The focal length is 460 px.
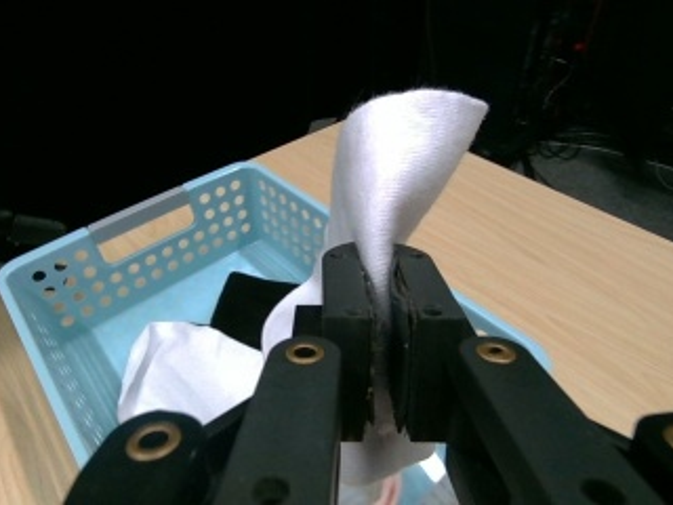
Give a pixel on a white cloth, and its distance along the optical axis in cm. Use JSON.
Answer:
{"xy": [186, 373], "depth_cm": 29.7}

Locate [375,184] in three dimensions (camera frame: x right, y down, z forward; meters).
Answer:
(0.009, -0.015, 0.103)

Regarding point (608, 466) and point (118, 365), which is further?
point (118, 365)

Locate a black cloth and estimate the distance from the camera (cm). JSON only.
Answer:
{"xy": [249, 306], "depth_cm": 35.6}

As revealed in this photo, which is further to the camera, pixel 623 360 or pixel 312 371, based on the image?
pixel 623 360

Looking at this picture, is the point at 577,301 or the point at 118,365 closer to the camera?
the point at 118,365

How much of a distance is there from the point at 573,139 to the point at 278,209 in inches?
66.80

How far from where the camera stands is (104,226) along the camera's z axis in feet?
1.10

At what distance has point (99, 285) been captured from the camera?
0.35m

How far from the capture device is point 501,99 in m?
1.46

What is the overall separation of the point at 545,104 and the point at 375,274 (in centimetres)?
190.7

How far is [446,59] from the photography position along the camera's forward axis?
142.6 centimetres

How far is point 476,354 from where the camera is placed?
6.9cm

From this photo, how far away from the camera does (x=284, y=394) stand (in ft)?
0.20

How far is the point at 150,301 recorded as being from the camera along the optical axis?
38.6 centimetres

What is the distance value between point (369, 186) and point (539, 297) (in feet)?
1.07

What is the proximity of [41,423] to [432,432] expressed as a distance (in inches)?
12.89

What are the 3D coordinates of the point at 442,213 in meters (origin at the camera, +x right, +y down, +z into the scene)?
(0.109, -0.040, 0.471)

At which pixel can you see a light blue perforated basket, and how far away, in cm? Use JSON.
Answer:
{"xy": [66, 276], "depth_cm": 33.1}

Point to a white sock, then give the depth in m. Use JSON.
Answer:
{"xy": [392, 171], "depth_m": 0.101}

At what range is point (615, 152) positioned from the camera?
1.71 m
